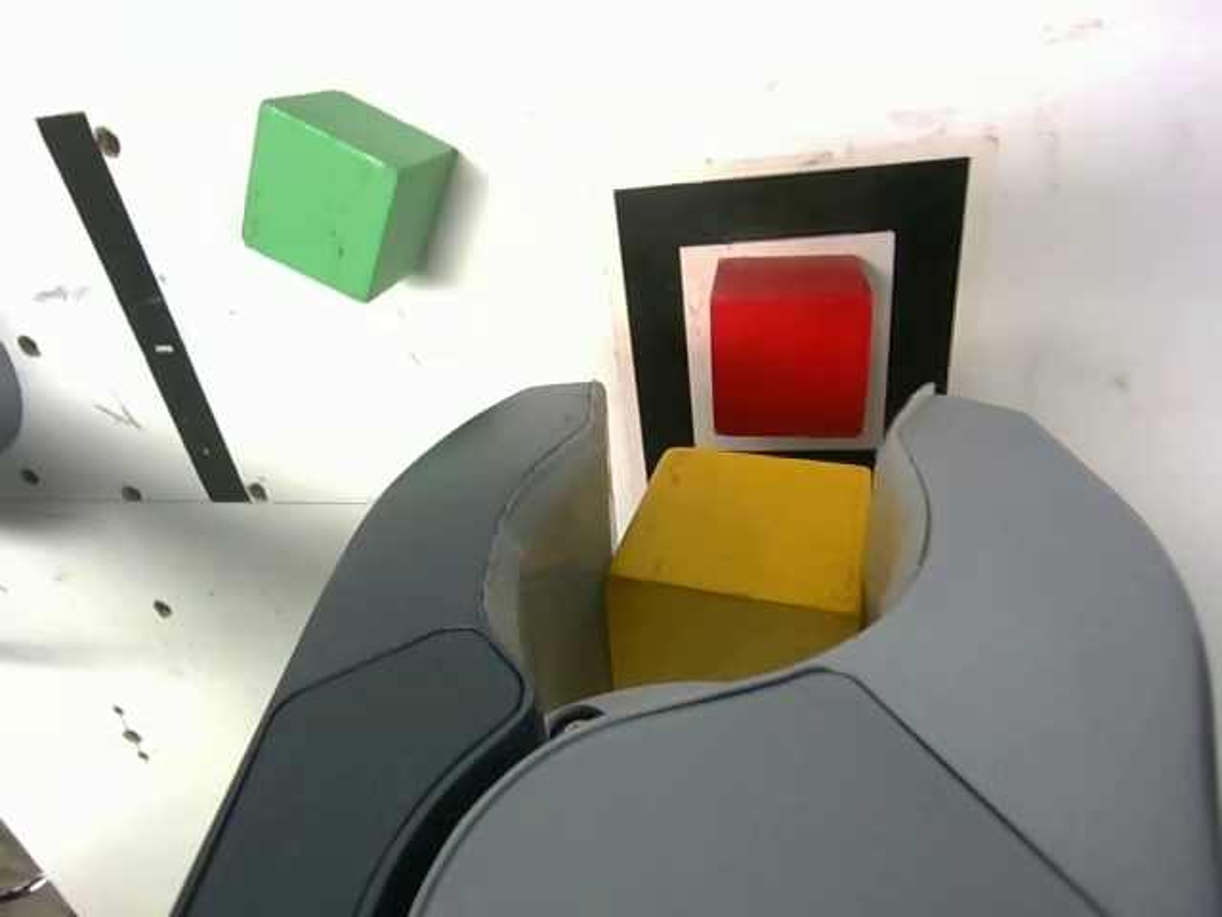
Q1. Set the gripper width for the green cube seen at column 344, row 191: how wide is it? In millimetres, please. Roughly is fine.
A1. approximately 55 mm

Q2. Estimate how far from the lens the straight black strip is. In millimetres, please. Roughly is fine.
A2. approximately 273 mm

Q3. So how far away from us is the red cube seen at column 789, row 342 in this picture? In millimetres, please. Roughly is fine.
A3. approximately 190 mm

